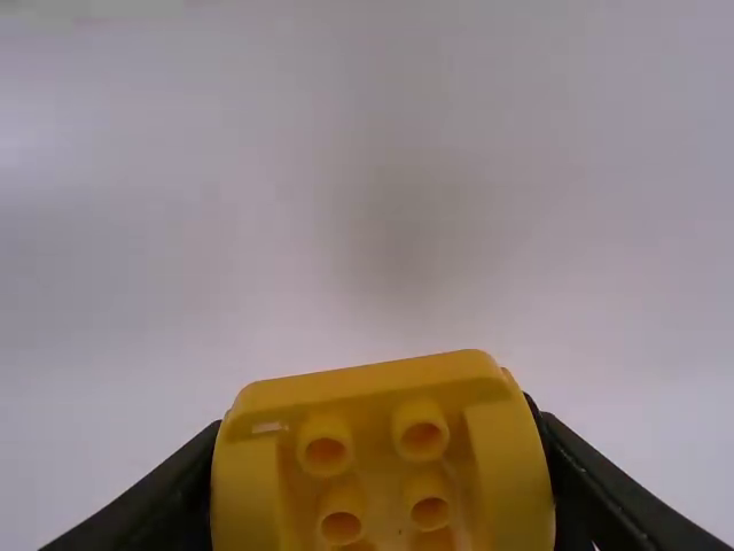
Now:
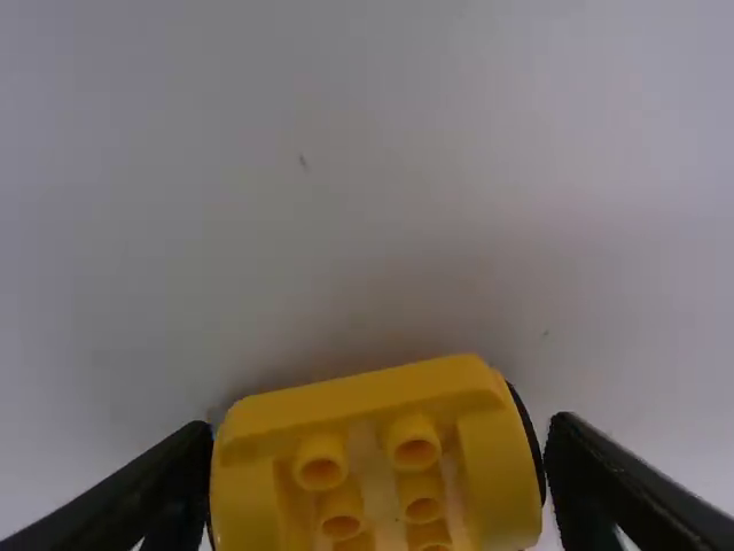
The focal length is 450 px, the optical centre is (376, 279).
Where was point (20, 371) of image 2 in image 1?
out of view
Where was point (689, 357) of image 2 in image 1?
out of view
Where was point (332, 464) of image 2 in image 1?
moved
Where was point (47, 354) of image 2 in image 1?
out of view
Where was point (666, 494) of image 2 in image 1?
on the gripper
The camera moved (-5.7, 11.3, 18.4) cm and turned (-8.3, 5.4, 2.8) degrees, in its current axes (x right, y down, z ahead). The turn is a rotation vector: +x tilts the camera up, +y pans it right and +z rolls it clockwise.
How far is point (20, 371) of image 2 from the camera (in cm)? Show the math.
In image 1: out of view, so can't triangulate
Estimated depth: about 8.9 cm
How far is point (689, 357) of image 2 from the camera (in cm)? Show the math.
In image 1: out of view, so can't triangulate
Estimated depth: about 10.9 cm
